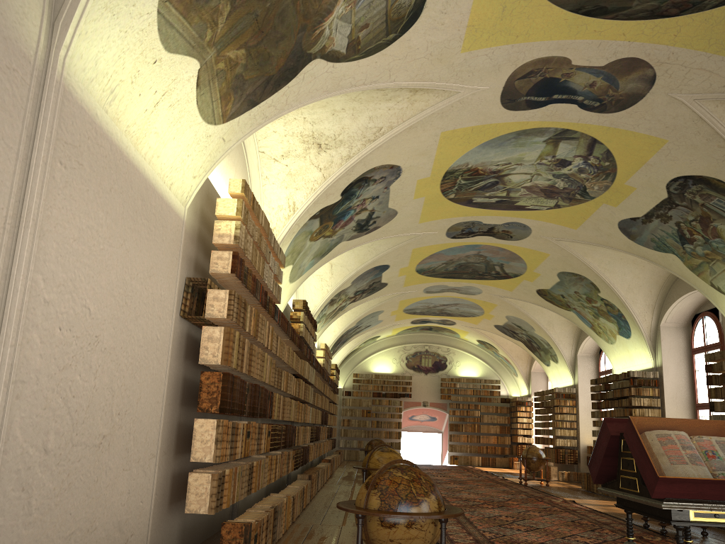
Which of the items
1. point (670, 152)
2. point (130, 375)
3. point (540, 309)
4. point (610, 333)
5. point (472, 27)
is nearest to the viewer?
point (130, 375)

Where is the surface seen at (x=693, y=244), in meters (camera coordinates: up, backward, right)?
(0.93, -14.48, 7.63)

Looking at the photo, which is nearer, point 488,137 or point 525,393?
point 488,137

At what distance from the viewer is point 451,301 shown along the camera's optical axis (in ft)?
92.5

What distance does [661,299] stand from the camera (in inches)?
756

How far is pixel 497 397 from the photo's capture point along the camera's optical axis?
120 ft

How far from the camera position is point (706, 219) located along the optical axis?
44.1 feet

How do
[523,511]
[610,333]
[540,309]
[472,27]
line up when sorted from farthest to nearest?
[540,309] → [610,333] → [523,511] → [472,27]

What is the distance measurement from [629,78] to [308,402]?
39.1 ft

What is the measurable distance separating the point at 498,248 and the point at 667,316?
17.9ft

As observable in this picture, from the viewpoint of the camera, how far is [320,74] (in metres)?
8.22

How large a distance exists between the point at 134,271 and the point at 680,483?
5.39m

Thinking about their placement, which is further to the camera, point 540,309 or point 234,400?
point 540,309

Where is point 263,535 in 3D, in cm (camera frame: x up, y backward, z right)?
(-321, -804, -127)

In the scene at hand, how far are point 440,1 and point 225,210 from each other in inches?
149

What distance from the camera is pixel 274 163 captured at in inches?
448

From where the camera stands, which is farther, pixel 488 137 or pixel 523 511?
pixel 523 511

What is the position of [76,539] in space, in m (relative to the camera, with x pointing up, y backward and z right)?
(-2.02, -4.99, -2.27)

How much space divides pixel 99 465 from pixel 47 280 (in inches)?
72.9

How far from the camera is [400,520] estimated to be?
5865 mm

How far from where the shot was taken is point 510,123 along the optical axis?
1182 cm

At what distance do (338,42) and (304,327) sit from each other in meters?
9.04

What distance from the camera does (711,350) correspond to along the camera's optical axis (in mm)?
17941
